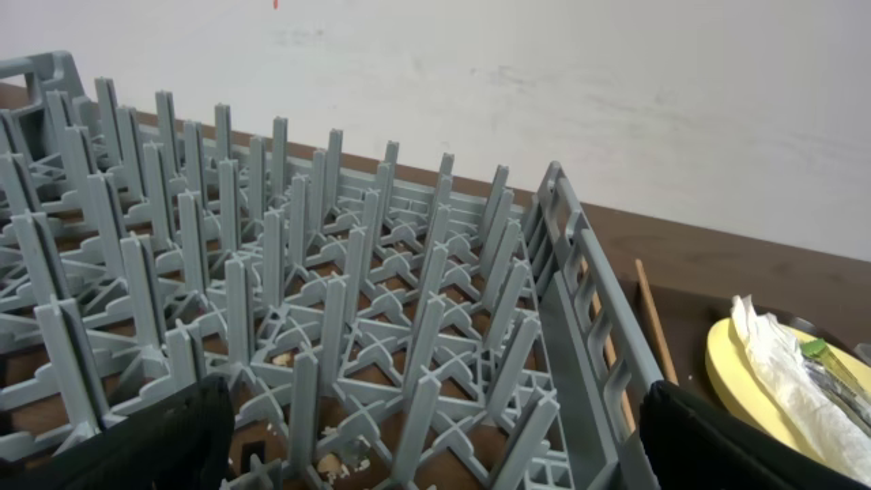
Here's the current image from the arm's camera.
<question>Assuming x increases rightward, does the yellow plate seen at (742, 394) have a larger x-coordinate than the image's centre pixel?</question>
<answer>yes</answer>
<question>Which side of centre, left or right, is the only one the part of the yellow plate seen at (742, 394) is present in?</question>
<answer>right</answer>
